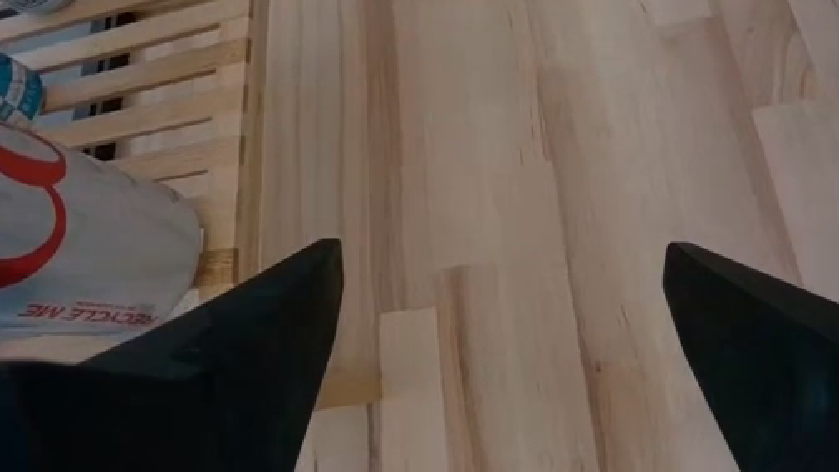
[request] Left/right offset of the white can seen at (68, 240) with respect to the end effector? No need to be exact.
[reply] Around 13 centimetres to the left.
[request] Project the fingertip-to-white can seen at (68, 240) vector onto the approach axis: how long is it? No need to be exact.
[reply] 5 centimetres more.
